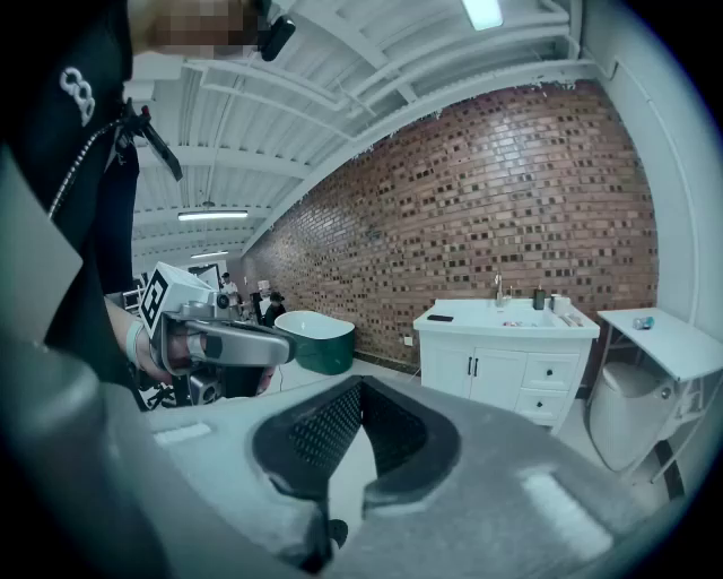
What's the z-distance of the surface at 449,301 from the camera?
Approximately 131 cm.

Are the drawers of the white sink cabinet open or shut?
The drawers are shut.

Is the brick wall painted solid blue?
No, it isn't.

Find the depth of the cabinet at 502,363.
Approximately 73 cm.

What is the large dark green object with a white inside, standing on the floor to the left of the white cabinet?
It is a freestanding bathtub.

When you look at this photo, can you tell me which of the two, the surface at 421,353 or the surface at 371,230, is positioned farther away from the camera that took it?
The surface at 371,230.

